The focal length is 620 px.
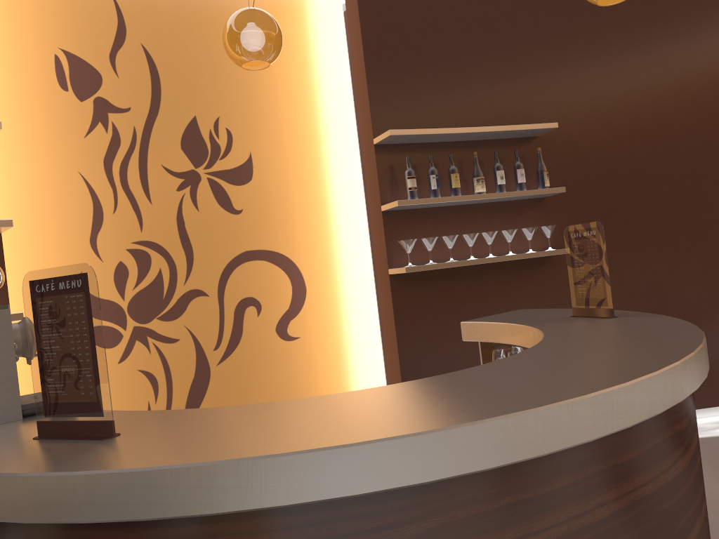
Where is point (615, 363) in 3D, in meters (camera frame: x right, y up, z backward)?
(0.68, -0.25, -1.65)

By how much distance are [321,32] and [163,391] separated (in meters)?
2.92

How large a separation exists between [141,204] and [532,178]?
272 centimetres

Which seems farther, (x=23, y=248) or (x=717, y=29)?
(x=717, y=29)

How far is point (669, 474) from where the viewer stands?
62.8 inches

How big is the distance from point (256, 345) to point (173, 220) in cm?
104

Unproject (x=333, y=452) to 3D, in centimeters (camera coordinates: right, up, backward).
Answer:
(-5, -34, -116)

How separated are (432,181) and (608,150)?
1492mm

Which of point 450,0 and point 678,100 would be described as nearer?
point 450,0

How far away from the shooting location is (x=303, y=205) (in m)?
4.68

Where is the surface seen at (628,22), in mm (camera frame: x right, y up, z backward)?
(2009, 1842, -4647)

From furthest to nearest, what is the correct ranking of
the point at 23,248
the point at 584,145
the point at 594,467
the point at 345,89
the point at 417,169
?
the point at 345,89 → the point at 584,145 → the point at 417,169 → the point at 23,248 → the point at 594,467

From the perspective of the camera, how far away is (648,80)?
4.66 metres

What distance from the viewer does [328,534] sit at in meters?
1.21

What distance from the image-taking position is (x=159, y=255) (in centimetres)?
412

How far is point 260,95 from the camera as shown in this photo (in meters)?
4.55

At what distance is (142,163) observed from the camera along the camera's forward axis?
4104 millimetres

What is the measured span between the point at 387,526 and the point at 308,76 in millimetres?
4078

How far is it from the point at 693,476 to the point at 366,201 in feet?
13.8

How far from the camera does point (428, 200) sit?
397 centimetres

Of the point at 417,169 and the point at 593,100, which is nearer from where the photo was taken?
the point at 417,169

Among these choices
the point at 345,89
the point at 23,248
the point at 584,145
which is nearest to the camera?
the point at 23,248

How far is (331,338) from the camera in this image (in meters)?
4.73
